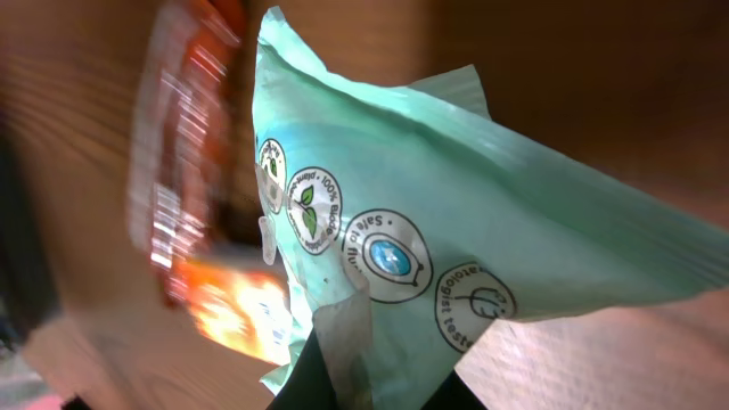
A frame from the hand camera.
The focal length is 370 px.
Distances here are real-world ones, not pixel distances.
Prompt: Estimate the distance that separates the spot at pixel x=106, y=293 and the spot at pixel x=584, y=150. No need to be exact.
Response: 39 cm

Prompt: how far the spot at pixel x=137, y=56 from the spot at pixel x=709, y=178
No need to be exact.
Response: 25 cm

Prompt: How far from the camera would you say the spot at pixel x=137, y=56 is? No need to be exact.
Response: 20 cm

